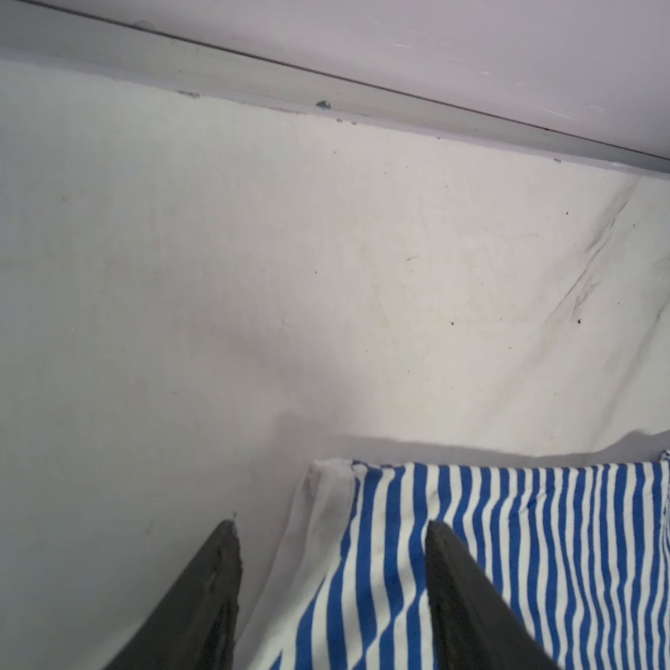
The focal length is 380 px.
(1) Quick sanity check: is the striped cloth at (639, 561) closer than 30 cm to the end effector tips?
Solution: yes
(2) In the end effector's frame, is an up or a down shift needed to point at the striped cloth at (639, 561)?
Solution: down
